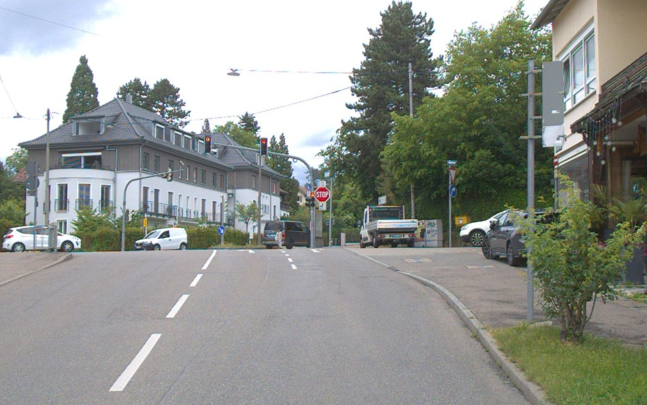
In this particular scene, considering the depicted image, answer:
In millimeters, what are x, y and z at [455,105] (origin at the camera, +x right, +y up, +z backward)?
(6466, 4516, -37889)

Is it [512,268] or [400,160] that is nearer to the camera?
[512,268]

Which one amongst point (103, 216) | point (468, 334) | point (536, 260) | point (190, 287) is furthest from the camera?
point (103, 216)

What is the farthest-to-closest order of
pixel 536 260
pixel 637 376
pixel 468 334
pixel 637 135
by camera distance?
pixel 637 135 > pixel 468 334 > pixel 536 260 > pixel 637 376

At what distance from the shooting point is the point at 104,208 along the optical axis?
69.9 m

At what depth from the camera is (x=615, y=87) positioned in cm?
1925

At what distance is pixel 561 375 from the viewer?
6637mm

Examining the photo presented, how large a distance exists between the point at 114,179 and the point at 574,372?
67397mm

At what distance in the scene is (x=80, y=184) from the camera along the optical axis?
68728 millimetres

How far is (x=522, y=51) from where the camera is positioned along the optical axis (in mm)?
40425

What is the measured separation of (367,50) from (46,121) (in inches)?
922

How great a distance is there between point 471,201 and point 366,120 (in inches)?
647

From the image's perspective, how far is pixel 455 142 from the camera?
39323 millimetres

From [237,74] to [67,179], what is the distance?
41269 mm

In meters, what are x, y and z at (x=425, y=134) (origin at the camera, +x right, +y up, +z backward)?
(5.23, 3.31, -39.70)

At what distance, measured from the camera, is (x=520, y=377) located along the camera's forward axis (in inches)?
285

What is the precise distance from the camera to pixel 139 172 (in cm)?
7019

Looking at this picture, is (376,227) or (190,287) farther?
(376,227)

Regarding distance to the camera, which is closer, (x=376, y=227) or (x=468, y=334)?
(x=468, y=334)

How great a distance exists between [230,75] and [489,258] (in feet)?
46.5

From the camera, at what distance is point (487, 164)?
37.5 meters

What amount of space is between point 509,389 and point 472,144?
3191cm

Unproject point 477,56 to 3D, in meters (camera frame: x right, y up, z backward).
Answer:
(8.10, 7.34, -41.05)
